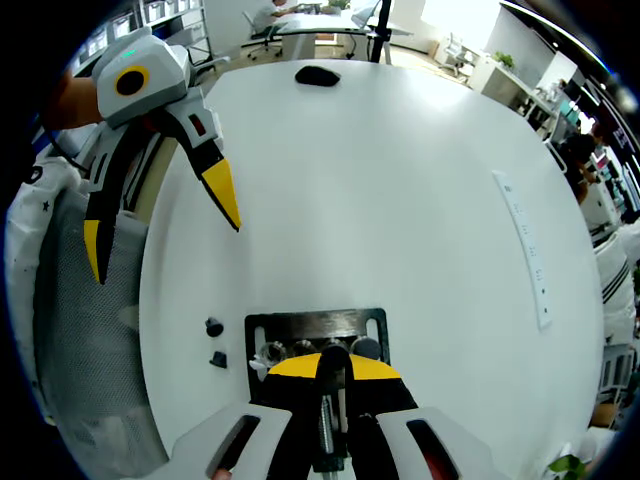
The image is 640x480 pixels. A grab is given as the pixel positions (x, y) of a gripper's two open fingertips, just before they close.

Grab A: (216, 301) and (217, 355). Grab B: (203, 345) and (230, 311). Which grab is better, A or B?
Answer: B

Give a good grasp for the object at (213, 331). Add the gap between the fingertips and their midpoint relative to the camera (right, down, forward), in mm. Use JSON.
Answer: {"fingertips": [[200, 345], [231, 308]], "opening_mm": 57, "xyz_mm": [-117, 73, 186]}

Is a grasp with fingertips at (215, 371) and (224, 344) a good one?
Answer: Yes

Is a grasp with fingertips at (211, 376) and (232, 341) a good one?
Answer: Yes

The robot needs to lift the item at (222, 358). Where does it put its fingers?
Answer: [[200, 357], [241, 361]]

